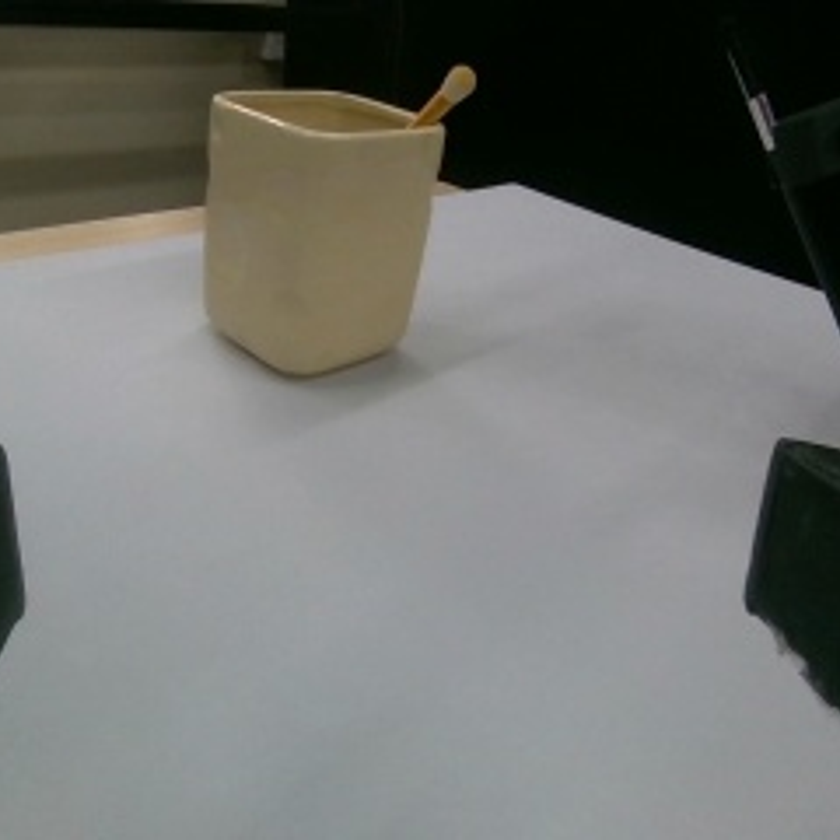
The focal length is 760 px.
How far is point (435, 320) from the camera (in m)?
0.424
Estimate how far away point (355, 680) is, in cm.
21.2
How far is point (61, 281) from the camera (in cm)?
41.3
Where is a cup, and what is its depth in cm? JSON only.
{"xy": [320, 225], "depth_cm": 30.4}
